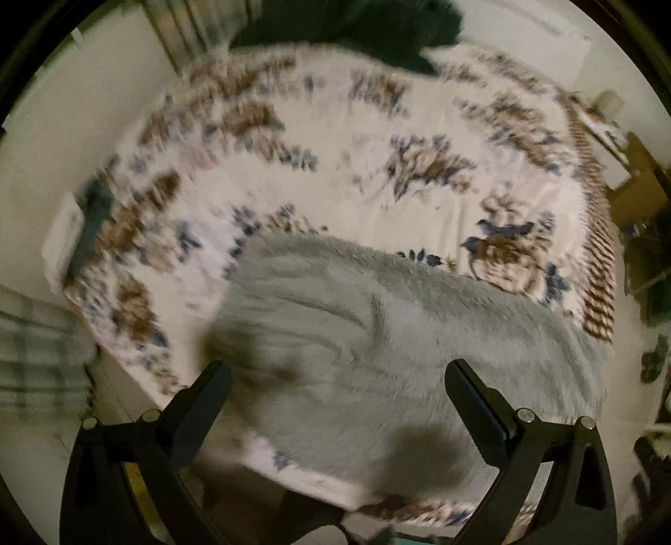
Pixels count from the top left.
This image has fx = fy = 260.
Q: How far into the scene is point (342, 161), counting from the camera? (in cm) Number only.
A: 49.0
Q: What's the distance between point (270, 398) and point (302, 343)? (in cm) Number only.
A: 11.6
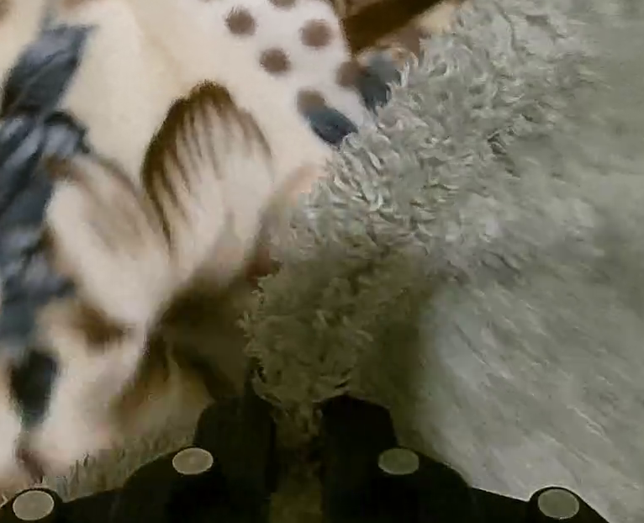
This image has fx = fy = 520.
Q: How far into the scene is point (399, 272), counting from the camera? (in cm) Number only.
A: 11.7
Q: What's the distance between point (409, 168) and point (568, 45)? (in cm) Number only.
A: 6.7
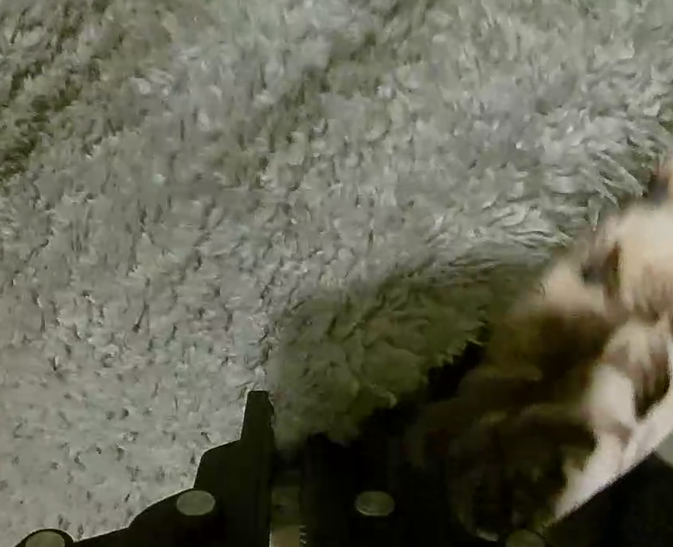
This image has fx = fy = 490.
Q: How far into the scene is point (345, 315), counting from the camera? (in cm) Number only.
A: 11.3
Q: What's the distance between point (615, 161) and point (222, 23)? (in cm) Number only.
A: 10.4
